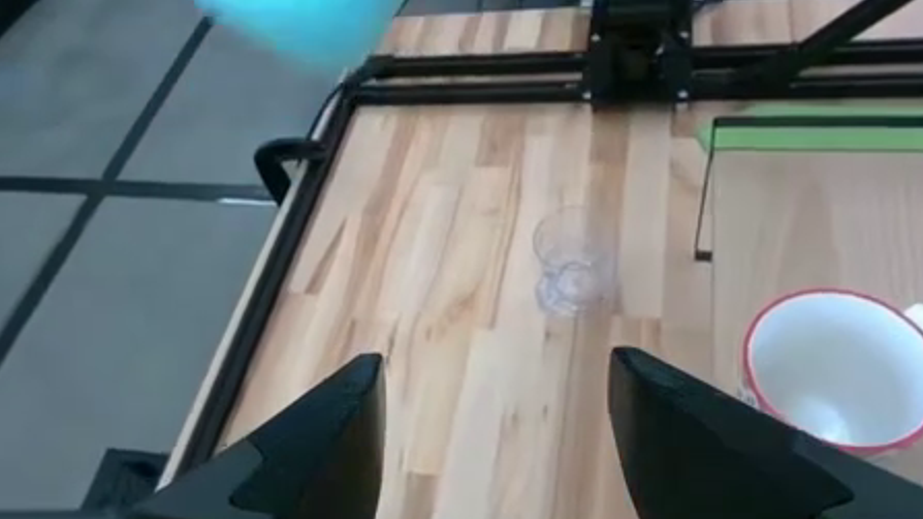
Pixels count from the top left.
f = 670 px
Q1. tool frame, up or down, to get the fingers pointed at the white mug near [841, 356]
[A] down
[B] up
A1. A

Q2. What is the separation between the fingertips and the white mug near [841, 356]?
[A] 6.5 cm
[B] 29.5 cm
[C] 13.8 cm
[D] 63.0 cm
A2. B

